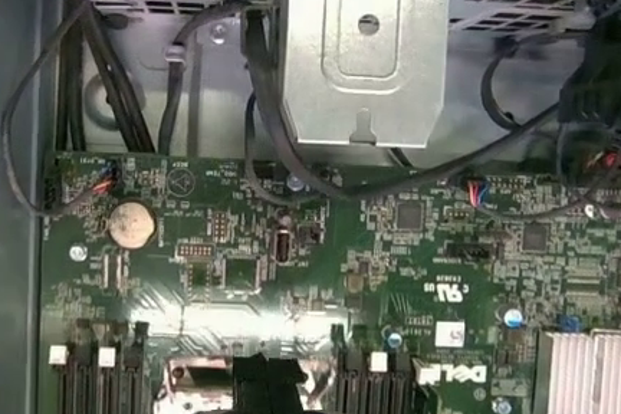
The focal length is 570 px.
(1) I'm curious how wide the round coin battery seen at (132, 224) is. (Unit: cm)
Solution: It's about 2.0 cm across.
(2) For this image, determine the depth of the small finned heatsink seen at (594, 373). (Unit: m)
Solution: It's about 0.254 m away.
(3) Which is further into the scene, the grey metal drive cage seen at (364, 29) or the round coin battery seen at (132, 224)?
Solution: That's the round coin battery.
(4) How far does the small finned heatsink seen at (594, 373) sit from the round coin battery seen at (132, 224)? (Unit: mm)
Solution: I get 218 mm.
